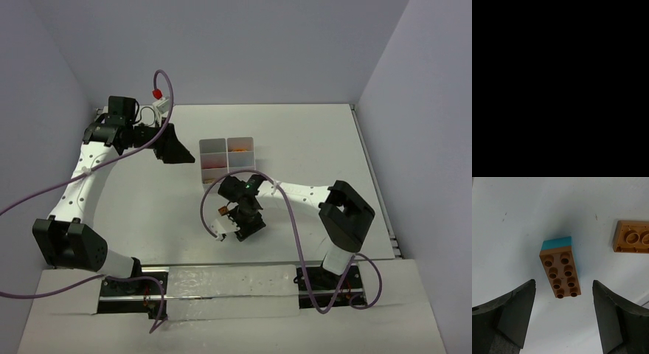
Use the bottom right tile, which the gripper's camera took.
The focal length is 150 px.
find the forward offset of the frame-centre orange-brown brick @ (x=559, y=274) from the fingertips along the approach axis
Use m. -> Something like 0.008m.
